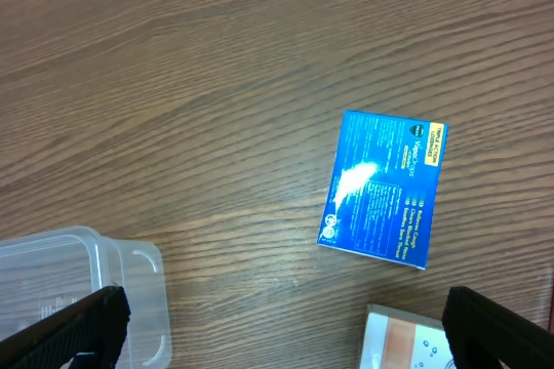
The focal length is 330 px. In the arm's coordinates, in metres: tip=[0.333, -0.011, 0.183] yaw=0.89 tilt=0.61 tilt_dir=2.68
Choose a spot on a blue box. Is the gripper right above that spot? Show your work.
Blue box: pixel (385, 192)
Where the gripper would land: (315, 261)
Offset right in the picture ≈ 0.056 m
Offset up in the picture ≈ 0.055 m
Picture right, in the arm's axes = (cos(yaw), sin(yaw)) = (cos(0.89), sin(0.89)) = (0.629, 0.777)
Picture up, in the arm's axes = (-sin(yaw), cos(yaw)) = (-0.777, 0.629)
Move = offset right × picture right + offset up × picture up = 0.056 × (0.629, 0.777) + 0.055 × (-0.777, 0.629) = (-0.008, 0.078) m
Goal = tip + move = (0.333, -0.011) + (-0.008, 0.078) = (0.325, 0.067) m
Distance to move = √((-0.008)² + 0.078²) = 0.078 m
Lined up (within 0.02 m)? 0.078 ≥ 0.02, so no
